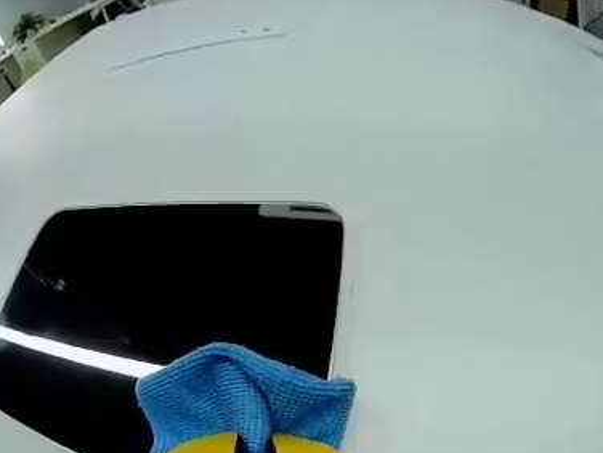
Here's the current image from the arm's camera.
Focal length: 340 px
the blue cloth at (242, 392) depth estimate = 9.8cm
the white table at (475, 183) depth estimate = 20.6cm
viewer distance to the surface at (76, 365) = 13.5cm
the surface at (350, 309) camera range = 15.4cm
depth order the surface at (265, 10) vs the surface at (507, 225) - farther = The surface at (265, 10)
